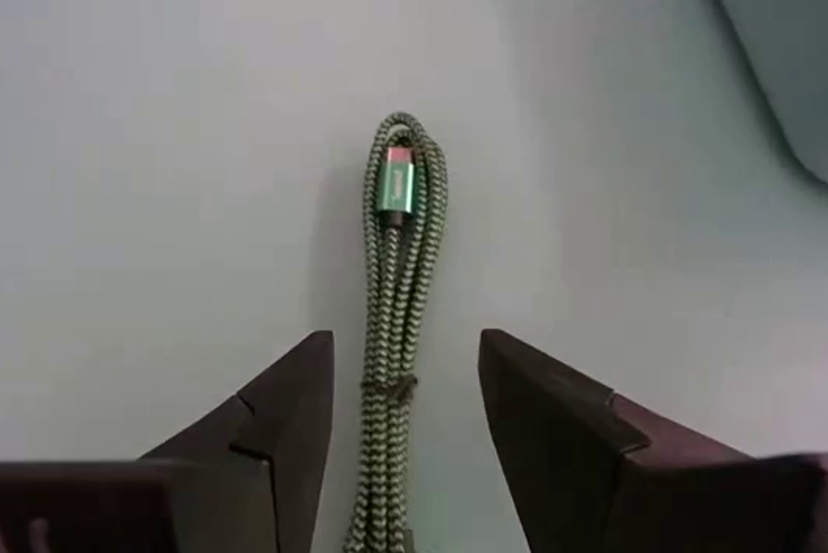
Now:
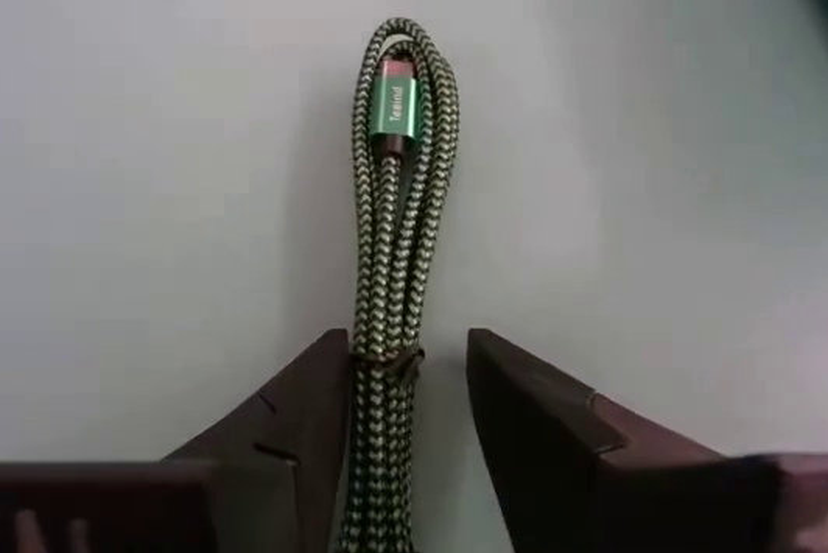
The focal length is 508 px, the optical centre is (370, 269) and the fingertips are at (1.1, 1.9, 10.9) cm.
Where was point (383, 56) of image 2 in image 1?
[388, 143]
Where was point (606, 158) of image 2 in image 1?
[575, 224]
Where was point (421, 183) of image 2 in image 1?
[415, 248]
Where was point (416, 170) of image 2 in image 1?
[412, 237]
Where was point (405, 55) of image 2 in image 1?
[405, 140]
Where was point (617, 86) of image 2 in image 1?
[585, 167]
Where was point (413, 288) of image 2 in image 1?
[408, 332]
